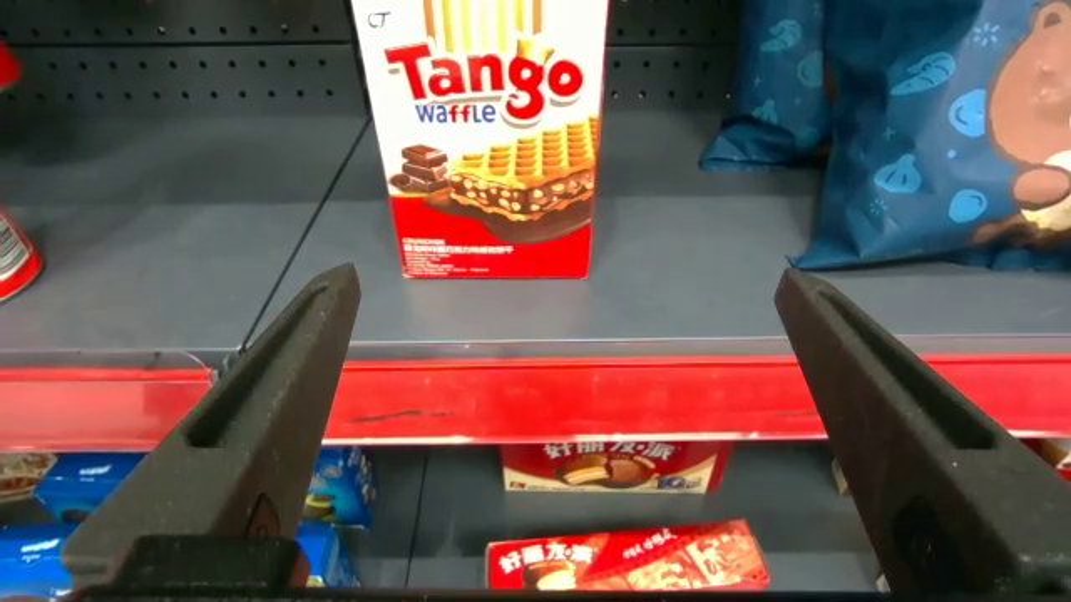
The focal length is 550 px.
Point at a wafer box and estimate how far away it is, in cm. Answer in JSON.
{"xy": [705, 557], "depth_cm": 49.8}
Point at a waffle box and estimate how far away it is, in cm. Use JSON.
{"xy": [481, 66], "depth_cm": 23.8}
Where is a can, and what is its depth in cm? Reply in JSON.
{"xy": [24, 266], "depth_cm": 29.3}
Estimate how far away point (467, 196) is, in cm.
27.8
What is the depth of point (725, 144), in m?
0.41
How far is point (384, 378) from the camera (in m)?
0.26
